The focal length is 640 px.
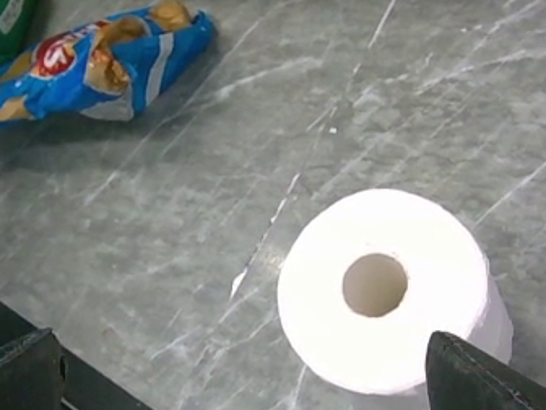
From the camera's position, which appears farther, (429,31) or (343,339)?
(429,31)

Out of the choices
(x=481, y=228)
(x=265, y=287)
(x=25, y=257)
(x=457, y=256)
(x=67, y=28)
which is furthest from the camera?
(x=67, y=28)

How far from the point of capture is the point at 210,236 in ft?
1.695

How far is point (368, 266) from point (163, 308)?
0.226 m

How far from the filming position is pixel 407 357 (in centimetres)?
30.2

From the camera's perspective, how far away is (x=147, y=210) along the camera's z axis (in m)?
0.561

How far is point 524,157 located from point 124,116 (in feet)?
1.121

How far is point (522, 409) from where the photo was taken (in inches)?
3.67

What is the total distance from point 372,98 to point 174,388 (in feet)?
0.881

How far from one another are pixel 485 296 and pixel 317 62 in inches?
11.82

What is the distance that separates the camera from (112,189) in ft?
1.936

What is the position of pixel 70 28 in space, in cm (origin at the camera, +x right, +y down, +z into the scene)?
(-22.6, -19.6, 73.0)

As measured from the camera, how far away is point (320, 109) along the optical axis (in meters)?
0.522

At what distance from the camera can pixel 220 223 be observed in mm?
518

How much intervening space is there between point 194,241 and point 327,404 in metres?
0.180

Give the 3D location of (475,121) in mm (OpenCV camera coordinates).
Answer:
(142, -58, 458)

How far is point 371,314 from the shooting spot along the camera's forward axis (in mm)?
328

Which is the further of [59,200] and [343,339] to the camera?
[59,200]

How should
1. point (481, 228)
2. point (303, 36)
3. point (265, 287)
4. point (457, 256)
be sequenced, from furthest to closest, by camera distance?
1. point (303, 36)
2. point (265, 287)
3. point (481, 228)
4. point (457, 256)

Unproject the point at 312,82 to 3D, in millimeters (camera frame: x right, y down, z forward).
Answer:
(33, -100, 539)

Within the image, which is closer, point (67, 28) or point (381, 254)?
point (381, 254)

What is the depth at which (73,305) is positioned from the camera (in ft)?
1.811

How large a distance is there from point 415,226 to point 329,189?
161 mm
